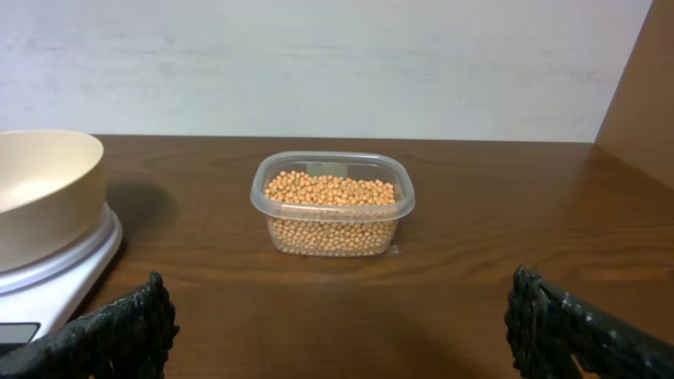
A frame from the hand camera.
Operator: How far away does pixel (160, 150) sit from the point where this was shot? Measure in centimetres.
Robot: Approximately 55.0 cm.
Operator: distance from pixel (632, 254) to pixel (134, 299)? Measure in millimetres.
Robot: Approximately 479 mm.
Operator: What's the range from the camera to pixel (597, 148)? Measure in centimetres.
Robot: Approximately 62.6 cm.
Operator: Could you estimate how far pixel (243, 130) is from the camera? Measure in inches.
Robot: Approximately 23.7 in.
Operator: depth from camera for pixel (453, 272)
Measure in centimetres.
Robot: Approximately 34.0 cm.
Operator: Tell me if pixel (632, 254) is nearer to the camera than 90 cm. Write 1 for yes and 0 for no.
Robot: 1
